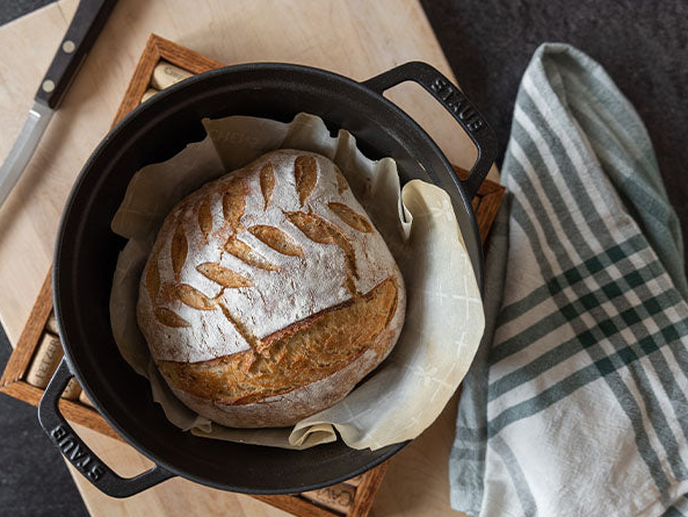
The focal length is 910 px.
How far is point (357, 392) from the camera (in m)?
0.595
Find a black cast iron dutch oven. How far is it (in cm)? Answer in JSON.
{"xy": [101, 258], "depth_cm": 56.9}
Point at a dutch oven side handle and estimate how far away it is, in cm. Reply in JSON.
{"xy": [82, 451], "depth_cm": 53.7}
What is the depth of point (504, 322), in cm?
66.1
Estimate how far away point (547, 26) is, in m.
0.806
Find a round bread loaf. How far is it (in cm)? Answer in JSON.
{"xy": [269, 294], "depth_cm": 54.6}
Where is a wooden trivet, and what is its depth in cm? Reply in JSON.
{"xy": [75, 404], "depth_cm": 63.6}
